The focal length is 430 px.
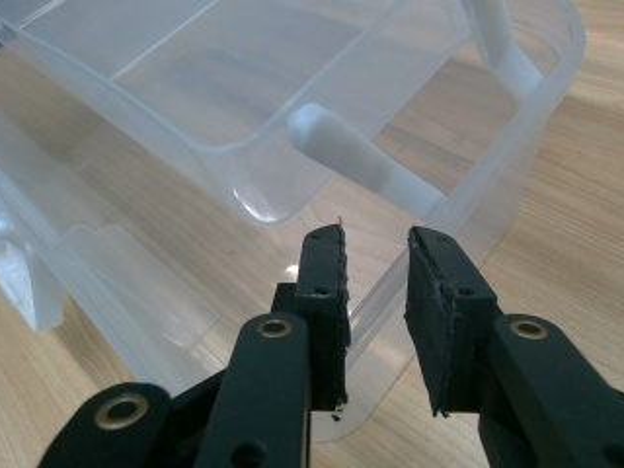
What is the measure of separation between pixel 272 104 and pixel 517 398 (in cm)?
27.6

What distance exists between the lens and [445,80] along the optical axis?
0.288 meters

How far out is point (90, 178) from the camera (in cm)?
31.9

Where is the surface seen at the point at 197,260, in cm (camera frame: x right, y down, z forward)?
(-6.7, 1.5, 25.4)

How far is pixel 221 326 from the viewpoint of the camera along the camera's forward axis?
22.7 cm

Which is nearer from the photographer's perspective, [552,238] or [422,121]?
[552,238]

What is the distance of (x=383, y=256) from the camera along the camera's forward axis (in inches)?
8.88

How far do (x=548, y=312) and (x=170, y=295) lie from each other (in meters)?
0.198

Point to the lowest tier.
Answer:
[472, 195]

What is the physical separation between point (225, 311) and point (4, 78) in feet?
1.257

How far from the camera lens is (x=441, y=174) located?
24.5 cm

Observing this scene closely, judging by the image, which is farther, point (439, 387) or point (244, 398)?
point (439, 387)

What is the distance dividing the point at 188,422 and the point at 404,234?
0.594ft

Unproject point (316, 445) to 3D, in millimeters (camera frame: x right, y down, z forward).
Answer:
(2, 93, 185)

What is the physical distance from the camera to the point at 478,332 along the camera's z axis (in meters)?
0.073

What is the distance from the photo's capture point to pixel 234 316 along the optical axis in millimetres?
228

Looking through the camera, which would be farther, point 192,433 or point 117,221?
point 117,221

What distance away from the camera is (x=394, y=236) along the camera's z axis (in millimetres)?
230
